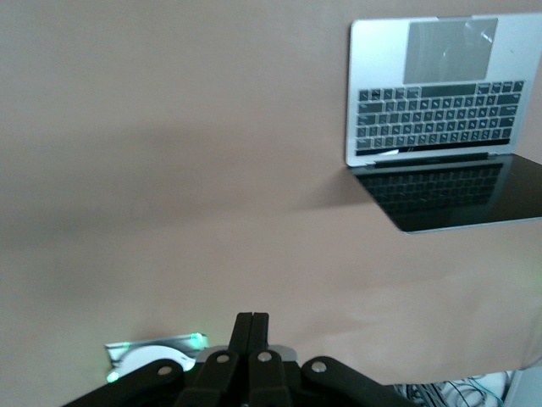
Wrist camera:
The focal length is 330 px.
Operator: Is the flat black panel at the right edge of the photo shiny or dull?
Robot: Shiny
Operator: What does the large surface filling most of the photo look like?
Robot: It is a smooth, plain, tan surface.
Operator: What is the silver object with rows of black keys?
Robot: It is an open laptop.
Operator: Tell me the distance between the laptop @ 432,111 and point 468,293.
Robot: Roughly 0.418 m
